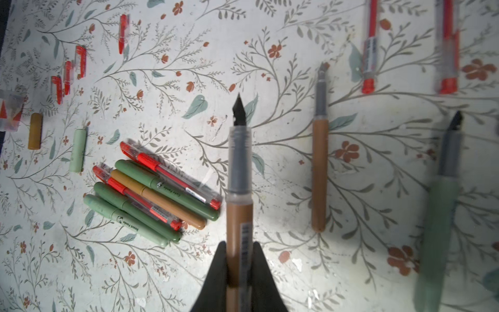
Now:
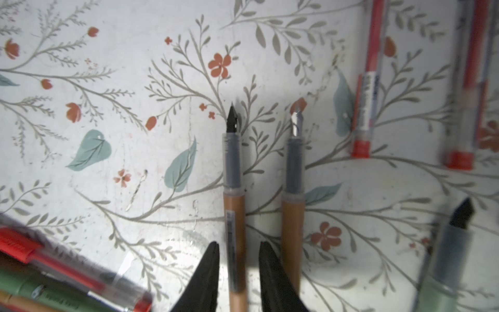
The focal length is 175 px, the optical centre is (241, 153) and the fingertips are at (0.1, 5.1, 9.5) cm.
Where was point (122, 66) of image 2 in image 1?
[219, 59]
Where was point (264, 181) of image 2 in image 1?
[301, 116]
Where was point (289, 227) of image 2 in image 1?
[317, 139]
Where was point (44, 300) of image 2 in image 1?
[162, 190]
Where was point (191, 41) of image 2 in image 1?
[258, 41]
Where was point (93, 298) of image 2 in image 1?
[187, 192]
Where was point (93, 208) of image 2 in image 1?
[193, 140]
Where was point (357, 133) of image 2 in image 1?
[364, 75]
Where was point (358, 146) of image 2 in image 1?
[366, 83]
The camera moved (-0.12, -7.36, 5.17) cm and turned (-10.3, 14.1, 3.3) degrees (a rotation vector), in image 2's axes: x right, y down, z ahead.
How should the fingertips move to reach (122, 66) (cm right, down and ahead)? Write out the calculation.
Same point in image 1: (219, 59)
Lens distortion: small, but non-square pixels can throw off triangulation
Estimated depth ≈ 10.4 cm
Right of the camera ≈ -7.1 cm
Down from the camera ≈ -4.8 cm
Offset = (right, down, depth) - fingertips = (-7.1, -4.8, 10.4) - (0.1, 5.1, 9.5) = (-7.2, -9.9, 0.9) cm
Would closing now pinch that exact spot? no
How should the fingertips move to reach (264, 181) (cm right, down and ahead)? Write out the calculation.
Same point in image 1: (301, 116)
Lens distortion: small
Without the rotation = (301, 116) rotated by (10.3, -14.1, -3.3) degrees = (255, 82)
Parallax in y = 82 - 181 = -99 px
Pixels from centre = 82 - 153 = -71 px
Depth = (focal length * move down - pixels from centre * move ahead) / parallax = (175 * (-7.36) - (-71) * 5.17) / (-99) = (-1288 - (-367.07)) / (-99) = -920.93 / (-99) = 9.3 cm
Right of the camera = (x - centre x) * depth / focal length = (264 - 241) * 9.3 / 175 = 1.2 cm
Down from the camera = (y - centre y) * depth / focal length = (181 - 153) * 9.3 / 175 = 1.5 cm
Offset = (right, down, depth) - fingertips = (1.2, 1.5, 9.3) - (0.1, 5.1, 9.5) = (1.1, -3.6, -0.2) cm
Would closing now pinch that exact spot? no
